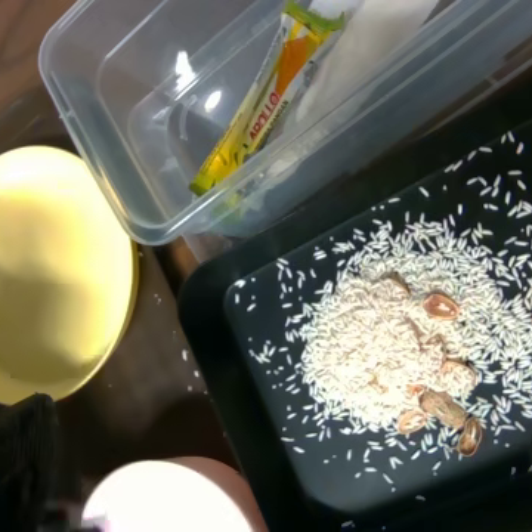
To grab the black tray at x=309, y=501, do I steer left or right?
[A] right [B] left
A
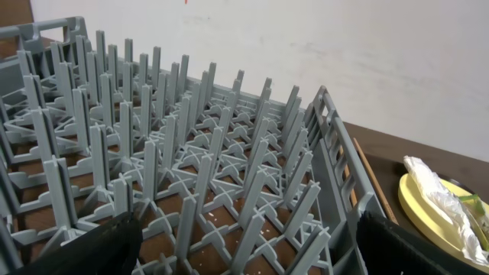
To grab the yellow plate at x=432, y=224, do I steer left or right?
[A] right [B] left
A
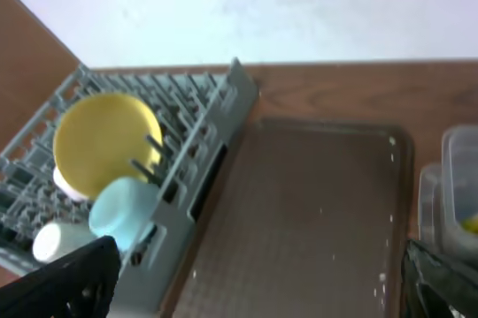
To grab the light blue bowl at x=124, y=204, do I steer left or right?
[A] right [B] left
B
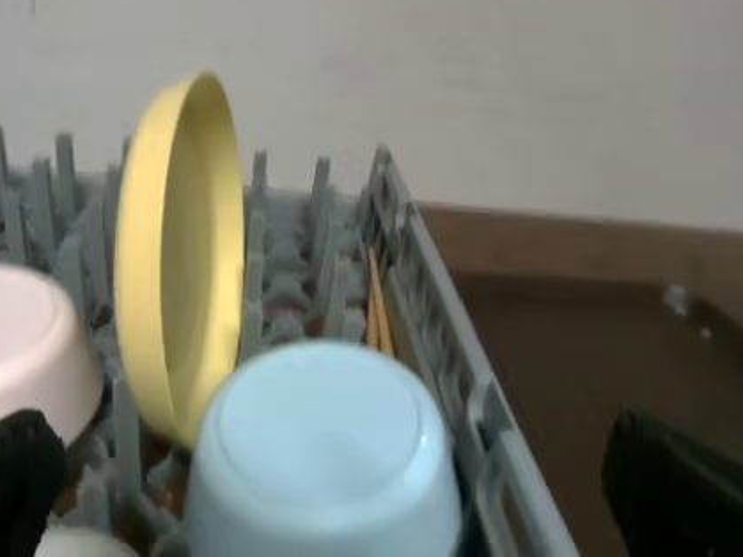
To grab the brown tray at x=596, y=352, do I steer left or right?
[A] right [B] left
A
